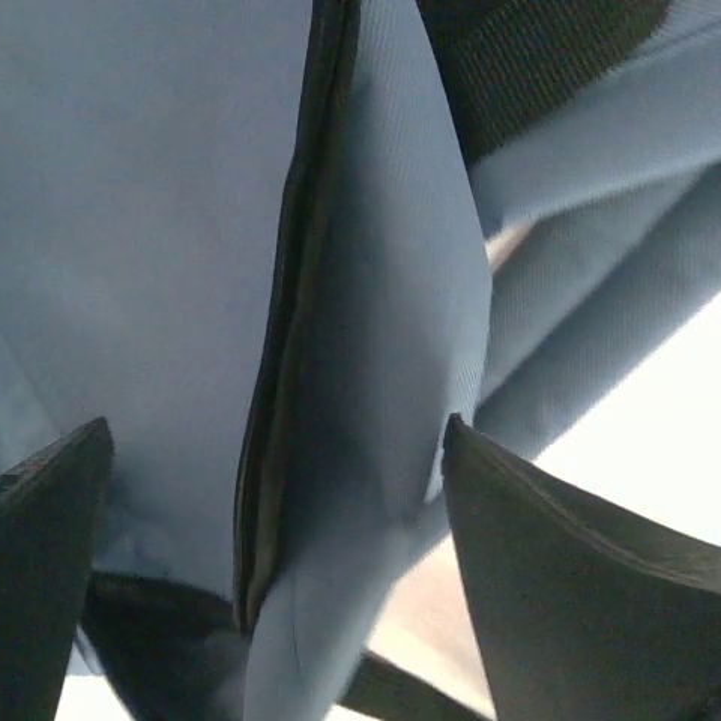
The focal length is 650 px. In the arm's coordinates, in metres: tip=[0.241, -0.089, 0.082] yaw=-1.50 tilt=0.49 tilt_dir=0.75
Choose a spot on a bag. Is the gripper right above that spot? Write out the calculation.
Bag: at (90, 226)
Spot straight below the gripper: (279, 427)
Offset right in the picture ≈ -0.081 m
Offset up in the picture ≈ 0.023 m
Picture right, in the arm's axes = (cos(yaw), sin(yaw)) = (cos(-1.50), sin(-1.50)) = (0.071, -0.997)
Picture up, in the arm's axes = (-sin(yaw), cos(yaw)) = (0.997, 0.071)
Move = offset right × picture right + offset up × picture up = -0.081 × (0.071, -0.997) + 0.023 × (0.997, 0.071) = (0.017, 0.082) m
New position = tip + move = (0.241, -0.089) + (0.017, 0.082) = (0.258, -0.007) m
Distance to move = √(0.017² + 0.082²) = 0.084 m
Lined up (within 0.02 m)? 0.084 ≥ 0.02, so no
